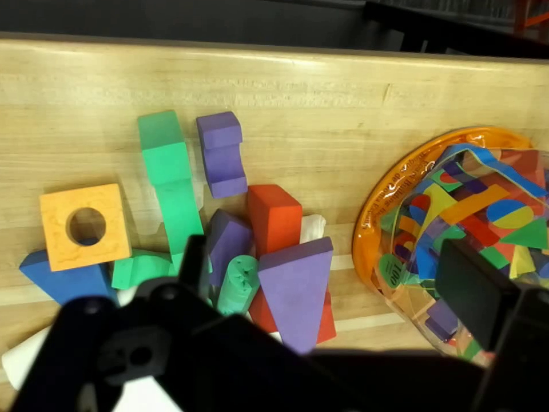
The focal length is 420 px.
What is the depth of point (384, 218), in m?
0.53
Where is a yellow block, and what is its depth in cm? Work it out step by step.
Location: (71, 255)
Edges: (44, 233), (124, 219)
Span in pixels = √((124 − 44)² + (233 − 219)²) = 81 px
Real span ≈ 7.5 cm
Depth = focal length × real span ÷ span in pixels = 420 × 7.5 ÷ 81 = 38.9 cm
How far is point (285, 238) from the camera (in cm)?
43.0
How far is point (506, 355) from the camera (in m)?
0.09
